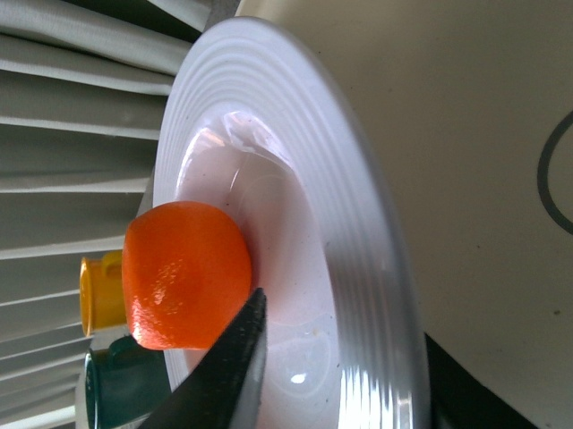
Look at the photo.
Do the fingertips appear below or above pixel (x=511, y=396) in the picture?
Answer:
Above.
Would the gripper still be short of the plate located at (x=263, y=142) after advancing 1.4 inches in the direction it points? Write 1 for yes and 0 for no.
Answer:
1
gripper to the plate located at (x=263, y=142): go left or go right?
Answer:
Left.
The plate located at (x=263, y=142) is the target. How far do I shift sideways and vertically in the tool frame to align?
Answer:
Left: 0.7 inches / up: 1.1 inches.
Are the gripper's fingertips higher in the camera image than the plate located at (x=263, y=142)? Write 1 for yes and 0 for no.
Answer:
0.
